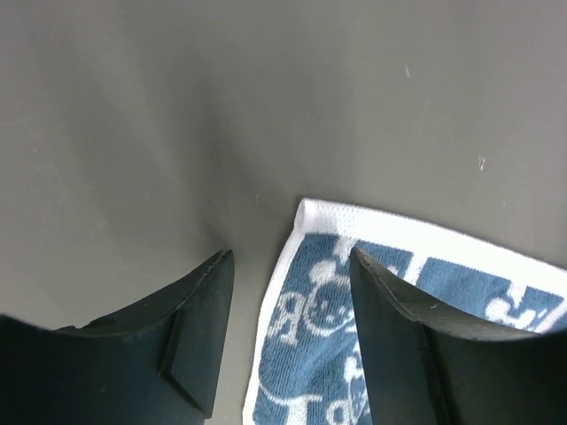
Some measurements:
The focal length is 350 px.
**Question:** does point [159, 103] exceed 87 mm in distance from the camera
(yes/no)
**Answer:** Yes.

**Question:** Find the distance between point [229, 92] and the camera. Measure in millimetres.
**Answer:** 124 mm.

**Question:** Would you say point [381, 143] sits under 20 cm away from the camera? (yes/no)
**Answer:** Yes.

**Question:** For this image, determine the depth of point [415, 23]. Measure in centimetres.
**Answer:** 12.9 cm.

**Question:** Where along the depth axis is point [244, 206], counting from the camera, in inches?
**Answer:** 5.6 in.

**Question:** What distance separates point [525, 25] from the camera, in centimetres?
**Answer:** 13.8 cm.

